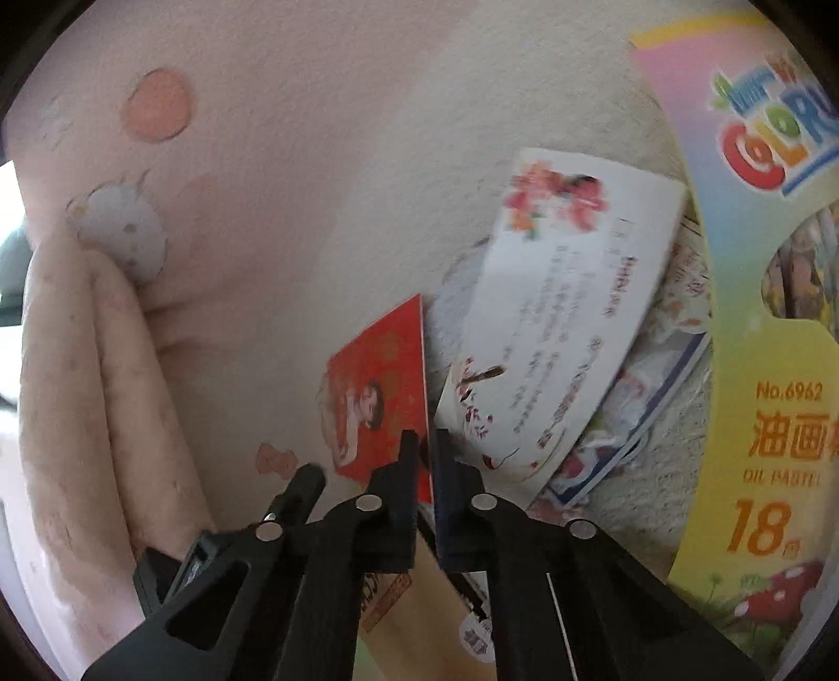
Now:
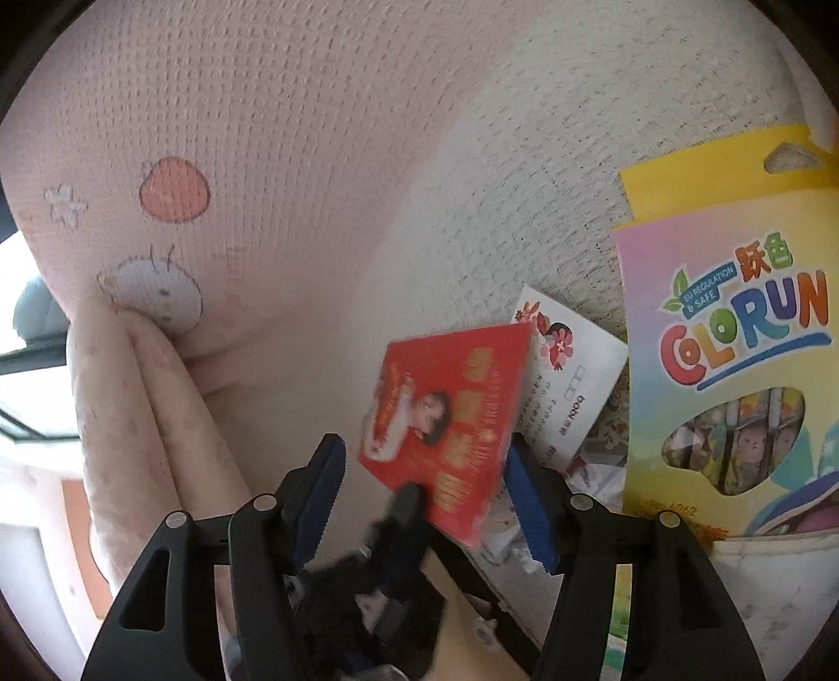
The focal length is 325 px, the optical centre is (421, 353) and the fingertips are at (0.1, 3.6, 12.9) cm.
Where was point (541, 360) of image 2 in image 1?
[561, 225]
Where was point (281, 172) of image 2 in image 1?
[268, 84]
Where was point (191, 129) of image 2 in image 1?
[186, 36]
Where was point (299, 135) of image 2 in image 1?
[294, 42]
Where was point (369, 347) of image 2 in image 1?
[338, 289]
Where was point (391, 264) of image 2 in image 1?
[371, 187]
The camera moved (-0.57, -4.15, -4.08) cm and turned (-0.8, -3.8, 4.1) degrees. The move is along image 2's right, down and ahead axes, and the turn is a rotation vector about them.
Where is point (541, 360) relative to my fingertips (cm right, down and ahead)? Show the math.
Same point in image 1: (561, 225)
Lens distortion: too large to triangulate
Depth ~ 11.2 cm
Right of the camera ~ 4.4 cm
Down from the camera ~ 0.2 cm
Offset = (right, down, depth) - fingertips = (4.4, 0.2, 11.2) - (0.1, 3.6, 12.9) = (4.3, -3.4, -1.7) cm
Between the fingers? no
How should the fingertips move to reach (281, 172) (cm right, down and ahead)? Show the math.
Same point in image 1: (268, 84)
Lens distortion: too large to triangulate
Depth ~ 17.9 cm
Right of the camera ~ -9.4 cm
Down from the camera ~ -12.3 cm
Offset = (right, down, depth) - fingertips = (-9.4, -12.3, 17.9) - (0.1, 3.6, 12.9) = (-9.5, -15.9, 5.0) cm
Between the fingers? no
